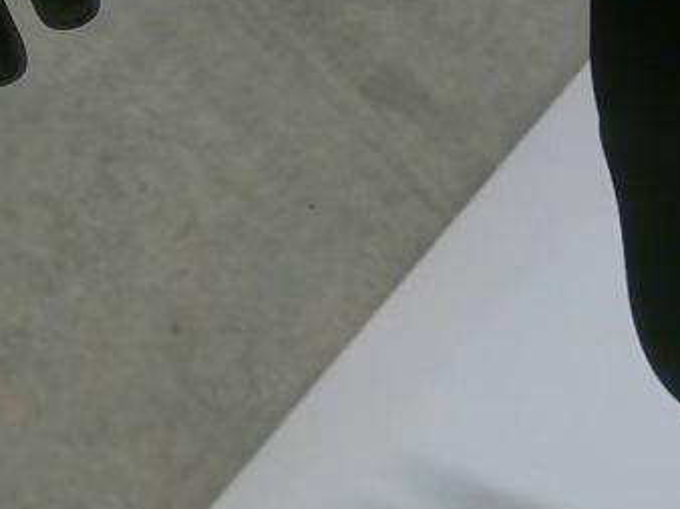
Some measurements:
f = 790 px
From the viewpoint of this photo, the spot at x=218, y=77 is 22 in away.
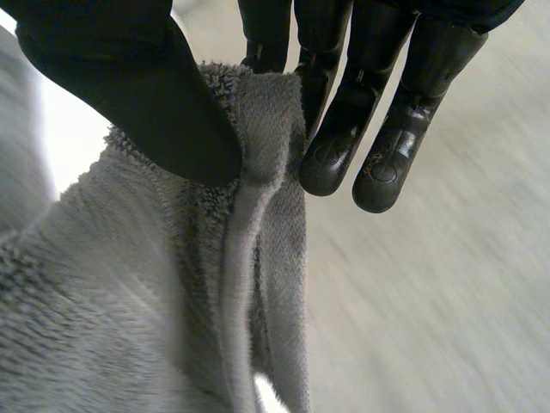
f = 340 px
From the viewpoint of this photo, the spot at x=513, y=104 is 22 in away.
